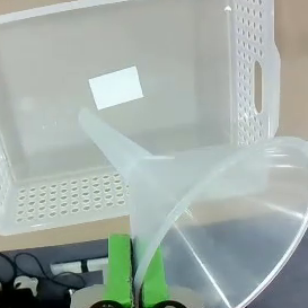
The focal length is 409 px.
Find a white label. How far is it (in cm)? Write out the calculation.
Position in the image: (115, 88)
Opposite edges: (93, 94), (138, 81)
Span in pixels = √((138 - 93)² + (94 - 81)²) = 47 px
Real span ≈ 4.9 cm
Distance = focal length · real span / span in pixels = 409 · 4.9 / 47 = 42.6 cm
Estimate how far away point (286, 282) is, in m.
1.962
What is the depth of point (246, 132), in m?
0.425
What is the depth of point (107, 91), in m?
0.418
